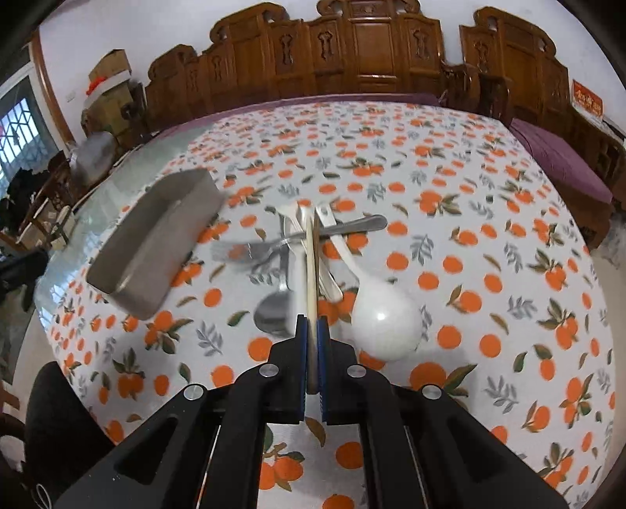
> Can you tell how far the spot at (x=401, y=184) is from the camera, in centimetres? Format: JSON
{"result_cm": 28}
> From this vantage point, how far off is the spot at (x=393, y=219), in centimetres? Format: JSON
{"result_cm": 24}
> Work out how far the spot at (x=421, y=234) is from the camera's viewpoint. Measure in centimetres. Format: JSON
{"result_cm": 23}
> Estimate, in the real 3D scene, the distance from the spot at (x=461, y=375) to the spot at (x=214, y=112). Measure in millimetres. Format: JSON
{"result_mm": 1731}
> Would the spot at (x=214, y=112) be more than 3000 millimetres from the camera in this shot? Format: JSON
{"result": false}
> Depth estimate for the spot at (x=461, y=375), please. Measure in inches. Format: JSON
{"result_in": 5}
